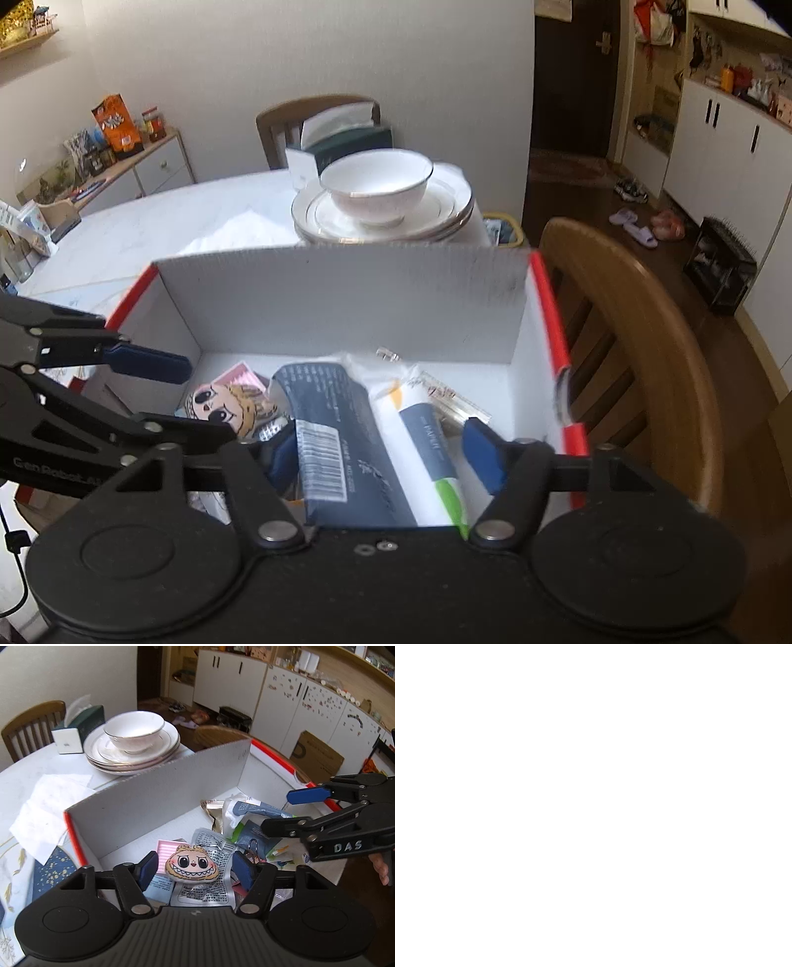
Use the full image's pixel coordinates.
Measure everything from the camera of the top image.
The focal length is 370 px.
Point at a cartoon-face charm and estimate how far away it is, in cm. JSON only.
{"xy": [226, 401], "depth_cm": 20.1}
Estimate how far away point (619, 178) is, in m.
2.163
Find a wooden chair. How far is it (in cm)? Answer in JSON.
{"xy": [643, 342], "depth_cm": 29.3}
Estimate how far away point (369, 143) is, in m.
0.500
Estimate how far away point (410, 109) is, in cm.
105.9
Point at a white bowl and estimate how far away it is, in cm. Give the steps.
Location: (379, 202)
Edge pixels: (326, 192), (428, 182)
Size in the image = √((428 − 326)² + (192 − 182)²) = 102 px
Real size ≈ 9.6 cm
Depth = focal length × real size ÷ size in the image = 370 × 9.6 ÷ 102 = 34.8 cm
